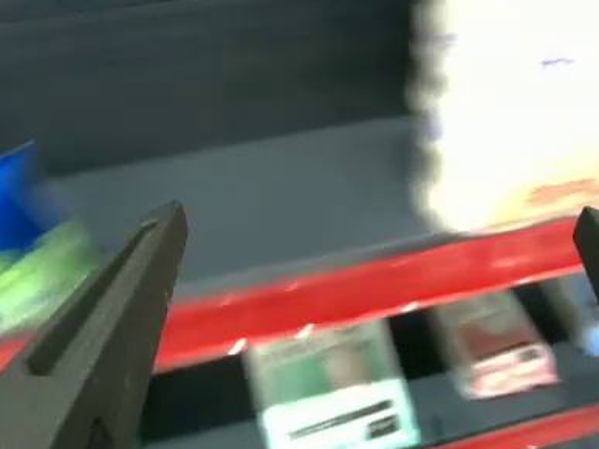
1. Who's farther from the camera here, point (23, 70) or point (285, 267)? Answer in a sentence.
I think point (23, 70).
2. From point (256, 101), how far is point (133, 147)? Roughly is fine. Tell me briefly.
Close to 10 cm.
3. How much farther off is point (513, 335) than point (406, 98)? Roughly is fine. Answer in a sentence.
Point (513, 335) is 22 cm farther back.
4. I need to know which of point (256, 101) and point (431, 355) is farther from the camera. Answer in a sentence.
Point (431, 355) is further away.
5. How far is point (133, 147) from where the picture was taken? Roughly is fine. Tell me briefly.
40 cm, roughly.
